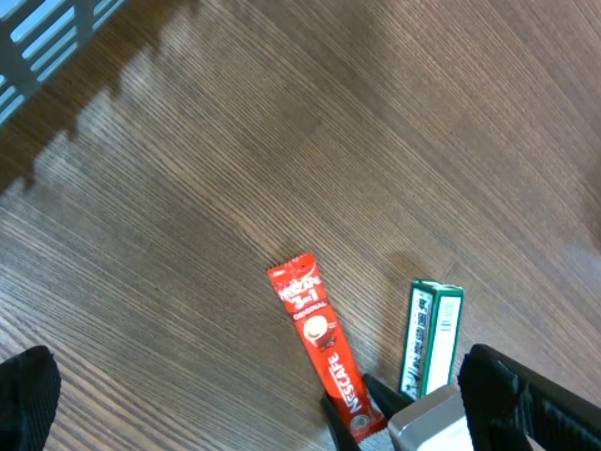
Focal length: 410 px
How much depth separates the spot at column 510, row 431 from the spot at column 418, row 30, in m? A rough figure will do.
With the spot at column 510, row 431 set to zero depth, the spot at column 418, row 30 sits at 0.24 metres.
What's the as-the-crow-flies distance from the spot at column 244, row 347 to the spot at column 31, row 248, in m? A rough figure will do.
The spot at column 244, row 347 and the spot at column 31, row 248 are 0.15 metres apart.
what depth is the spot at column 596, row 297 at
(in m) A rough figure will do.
The estimated depth of the spot at column 596, row 297 from the camera is 0.42 metres.
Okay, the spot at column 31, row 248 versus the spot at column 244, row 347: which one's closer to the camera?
When the spot at column 31, row 248 and the spot at column 244, row 347 are compared by distance to the camera, the closer is the spot at column 31, row 248.
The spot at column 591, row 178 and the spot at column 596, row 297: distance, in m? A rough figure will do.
The Euclidean distance from the spot at column 591, row 178 to the spot at column 596, row 297 measures 0.12 metres.
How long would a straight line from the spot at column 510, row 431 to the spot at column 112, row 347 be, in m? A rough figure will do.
The straight-line distance between the spot at column 510, row 431 and the spot at column 112, row 347 is 0.23 metres.
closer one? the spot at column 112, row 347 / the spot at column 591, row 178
Looking at the spot at column 112, row 347 and the spot at column 591, row 178, the camera sits closer to the spot at column 112, row 347.
